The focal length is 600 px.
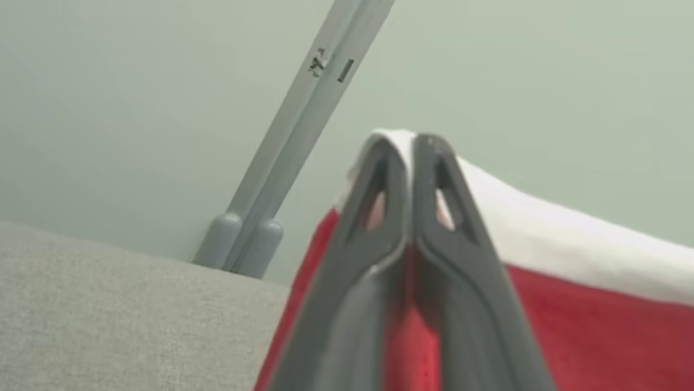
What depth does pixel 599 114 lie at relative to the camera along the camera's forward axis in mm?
883

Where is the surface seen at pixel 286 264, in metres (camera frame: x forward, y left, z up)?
(0.846, 0.081, -0.092)

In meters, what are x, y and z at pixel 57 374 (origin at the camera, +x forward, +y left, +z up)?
(0.324, 0.148, -0.091)

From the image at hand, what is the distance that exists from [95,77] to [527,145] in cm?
59.0

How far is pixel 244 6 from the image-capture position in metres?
0.63

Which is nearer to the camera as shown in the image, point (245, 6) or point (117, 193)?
point (245, 6)

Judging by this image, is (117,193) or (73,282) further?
(117,193)

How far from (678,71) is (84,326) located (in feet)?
2.93

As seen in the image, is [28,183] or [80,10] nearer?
[80,10]

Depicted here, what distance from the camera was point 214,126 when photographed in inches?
27.67

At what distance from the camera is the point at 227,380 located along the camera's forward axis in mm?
374

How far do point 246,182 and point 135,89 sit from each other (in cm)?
18.1

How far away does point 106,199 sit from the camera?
0.71 m

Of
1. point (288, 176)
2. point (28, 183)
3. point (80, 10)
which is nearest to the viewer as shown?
point (80, 10)

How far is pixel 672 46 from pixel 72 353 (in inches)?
34.60

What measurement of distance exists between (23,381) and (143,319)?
0.268 feet

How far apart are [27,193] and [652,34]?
2.800 feet

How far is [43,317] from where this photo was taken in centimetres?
35.1

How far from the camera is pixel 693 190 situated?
1047 mm

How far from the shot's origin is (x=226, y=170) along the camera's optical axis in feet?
2.43

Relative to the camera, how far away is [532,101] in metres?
0.83

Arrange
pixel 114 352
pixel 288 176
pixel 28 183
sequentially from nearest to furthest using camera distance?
pixel 114 352, pixel 28 183, pixel 288 176

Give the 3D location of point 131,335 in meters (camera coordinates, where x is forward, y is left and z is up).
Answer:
(0.370, 0.126, -0.082)
